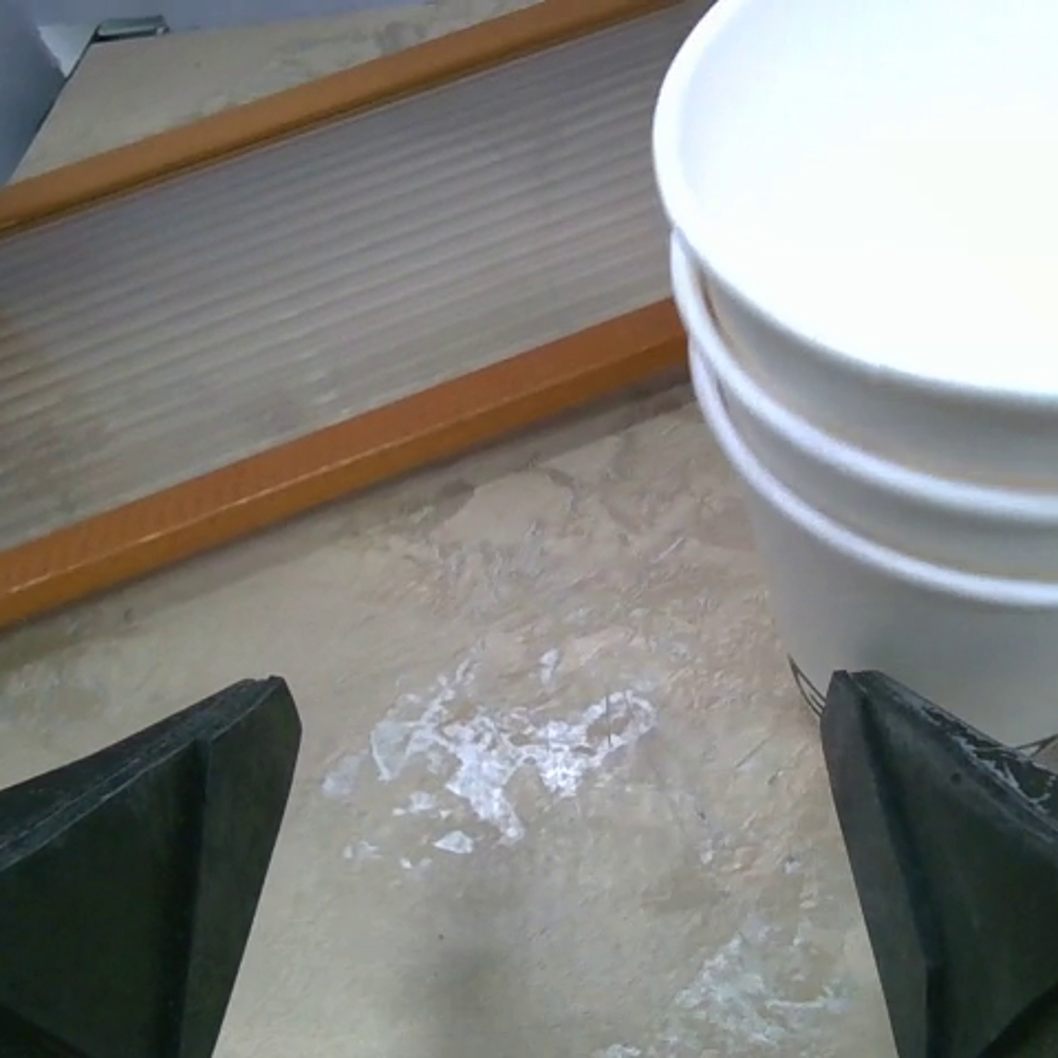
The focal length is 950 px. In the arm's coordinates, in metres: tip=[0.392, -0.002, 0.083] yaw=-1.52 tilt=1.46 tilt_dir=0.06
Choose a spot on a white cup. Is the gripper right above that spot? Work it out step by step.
White cup: pixel (957, 523)
Where the gripper would land: (622, 843)
Error right in the picture ~ 0.052 m
Error up in the picture ~ -0.008 m (measured parallel to the ground, though from here the point appears above the landing spot)
Picture right, in the arm's axes = (cos(yaw), sin(yaw)) = (cos(-1.52), sin(-1.52)) = (0.051, -0.999)
Picture up, in the arm's axes = (-sin(yaw), cos(yaw)) = (0.999, 0.051)
Move = error right * picture right + error up * picture up = 0.052 * (0.051, -0.999) + (-0.008) * (0.999, 0.051) = (-0.005, -0.052) m
Target = tip + move = (0.392, -0.002) + (-0.005, -0.052) = (0.387, -0.054) m
Distance to move = sqrt((-0.005)**2 + (-0.052)**2) = 0.052 m
Lined up (within 0.02 m)? 0.052 >= 0.02, so no
